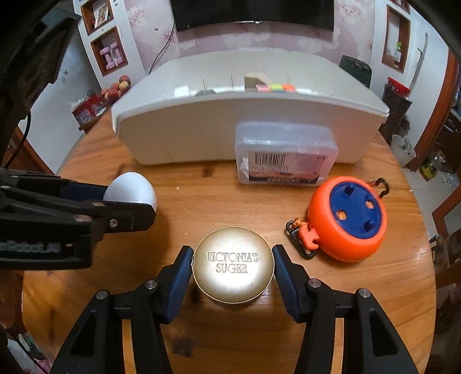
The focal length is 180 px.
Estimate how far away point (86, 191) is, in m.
0.107
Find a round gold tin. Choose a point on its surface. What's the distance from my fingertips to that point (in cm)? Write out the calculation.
Where the fingertips would meet: at (234, 252), depth ~ 12.9 cm
Round gold tin: at (233, 266), depth ~ 9.9 cm
Ahead = object depth - fingertip depth = 9.9 - 12.9 = -3.0 cm
Right of the fingertips ~ -0.1 cm
Down from the fingertips ~ 0.0 cm
Distance = sqrt(ahead**2 + right**2 + down**2) = sqrt((-3.0)**2 + (-0.1)**2 + 0.0**2) = 3.0 cm
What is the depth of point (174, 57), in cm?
93.7
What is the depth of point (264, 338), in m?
0.105
